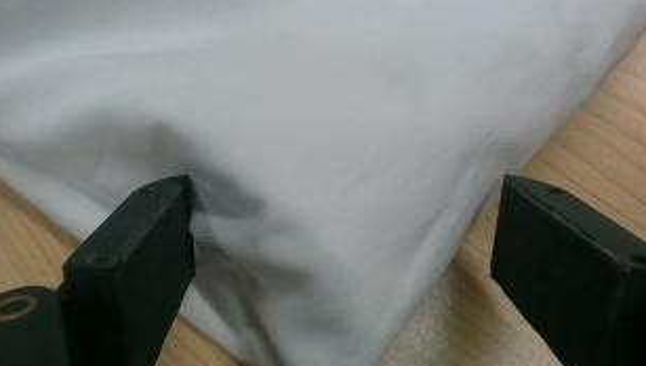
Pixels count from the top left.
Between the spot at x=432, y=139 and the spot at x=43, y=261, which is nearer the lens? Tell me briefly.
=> Should be the spot at x=432, y=139.
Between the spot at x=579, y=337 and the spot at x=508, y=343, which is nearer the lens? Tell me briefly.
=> Should be the spot at x=579, y=337.
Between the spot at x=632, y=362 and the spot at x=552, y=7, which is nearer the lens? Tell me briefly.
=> Should be the spot at x=632, y=362.
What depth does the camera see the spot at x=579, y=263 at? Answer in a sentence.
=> It's 72 mm away.
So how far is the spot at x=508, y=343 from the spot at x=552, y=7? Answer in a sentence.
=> That's roughly 77 mm.
